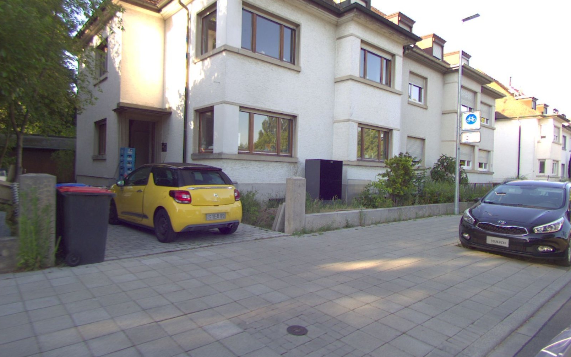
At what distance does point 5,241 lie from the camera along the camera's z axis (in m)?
4.31

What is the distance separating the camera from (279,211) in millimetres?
8107

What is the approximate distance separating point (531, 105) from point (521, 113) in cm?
105

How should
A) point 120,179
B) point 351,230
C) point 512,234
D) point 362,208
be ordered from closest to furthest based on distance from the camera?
point 512,234
point 120,179
point 351,230
point 362,208

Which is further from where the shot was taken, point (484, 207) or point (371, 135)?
point (371, 135)

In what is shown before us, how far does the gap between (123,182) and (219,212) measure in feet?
8.50

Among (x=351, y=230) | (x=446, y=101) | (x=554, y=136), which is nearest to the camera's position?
(x=351, y=230)

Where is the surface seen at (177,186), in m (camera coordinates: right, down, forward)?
(-1.99, 0.14, 6.38)

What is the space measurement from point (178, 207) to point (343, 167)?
7.92m

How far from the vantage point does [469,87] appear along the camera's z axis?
66.9 ft

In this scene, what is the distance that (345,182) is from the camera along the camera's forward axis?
42.4 ft

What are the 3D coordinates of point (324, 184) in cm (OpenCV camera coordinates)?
(126, 17, 1162)

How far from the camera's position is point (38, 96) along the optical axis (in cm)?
783

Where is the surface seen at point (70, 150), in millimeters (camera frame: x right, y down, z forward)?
(-11244, -1431, 17894)

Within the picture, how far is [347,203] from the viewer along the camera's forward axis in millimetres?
10485

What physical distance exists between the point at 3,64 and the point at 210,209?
4.13 metres

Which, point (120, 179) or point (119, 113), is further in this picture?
point (119, 113)

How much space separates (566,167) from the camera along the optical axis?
41178 millimetres

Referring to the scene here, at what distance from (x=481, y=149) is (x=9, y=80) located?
25154 millimetres

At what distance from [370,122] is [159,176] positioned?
9193 mm

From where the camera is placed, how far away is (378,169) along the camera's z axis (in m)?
14.2

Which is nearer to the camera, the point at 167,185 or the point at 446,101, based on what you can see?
the point at 167,185

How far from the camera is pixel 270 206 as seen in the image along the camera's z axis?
9.89 m
